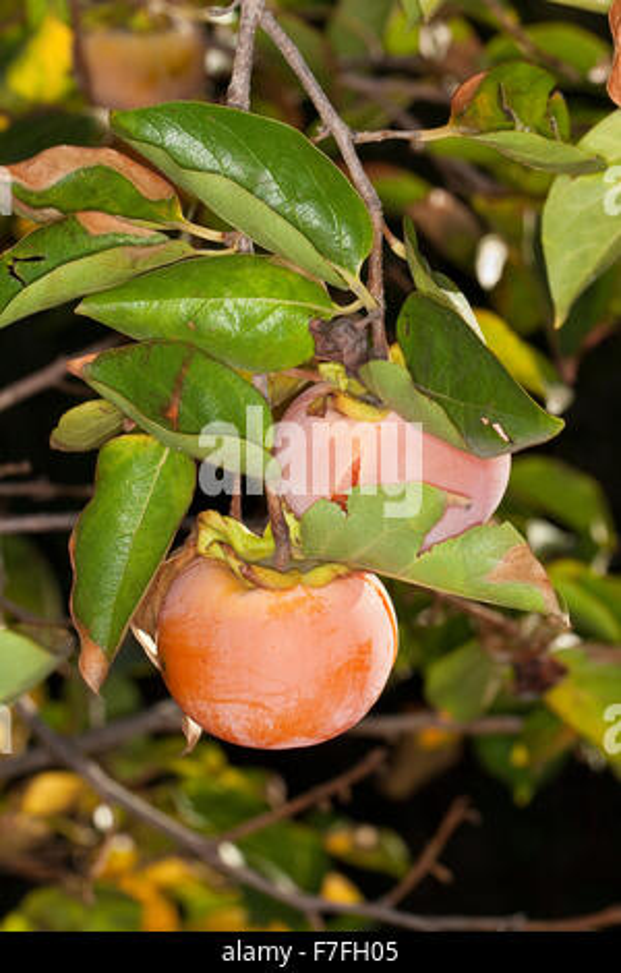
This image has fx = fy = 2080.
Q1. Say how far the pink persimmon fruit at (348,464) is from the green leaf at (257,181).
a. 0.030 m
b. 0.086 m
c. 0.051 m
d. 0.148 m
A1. b. 0.086 m

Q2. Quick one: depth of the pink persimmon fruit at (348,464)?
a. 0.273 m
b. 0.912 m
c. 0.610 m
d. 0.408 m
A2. c. 0.610 m

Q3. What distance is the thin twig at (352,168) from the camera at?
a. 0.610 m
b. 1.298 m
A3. a. 0.610 m

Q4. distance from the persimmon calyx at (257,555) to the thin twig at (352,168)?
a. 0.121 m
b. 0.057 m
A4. a. 0.121 m

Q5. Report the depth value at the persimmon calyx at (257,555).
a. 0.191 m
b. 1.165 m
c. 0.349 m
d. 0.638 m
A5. d. 0.638 m

